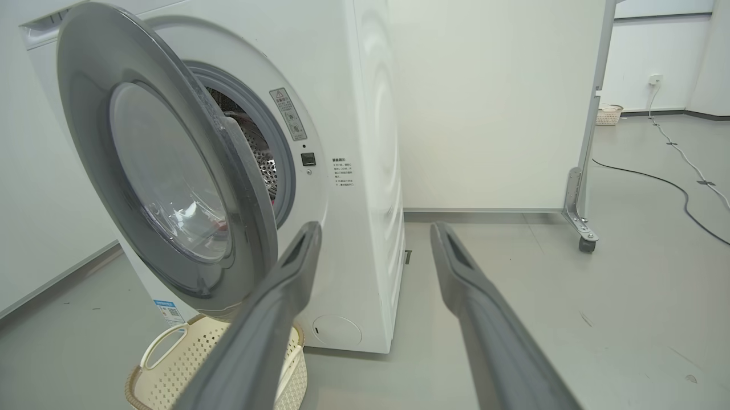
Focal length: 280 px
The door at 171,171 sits 53 cm from the camera.
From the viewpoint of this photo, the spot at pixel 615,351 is 57 cm away.
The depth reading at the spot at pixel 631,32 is 204 cm.
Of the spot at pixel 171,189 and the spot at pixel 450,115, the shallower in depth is the spot at pixel 171,189.
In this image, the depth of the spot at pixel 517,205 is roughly 100 cm.
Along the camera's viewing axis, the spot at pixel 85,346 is 74 cm out.
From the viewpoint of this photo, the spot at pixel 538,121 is 85 cm away.
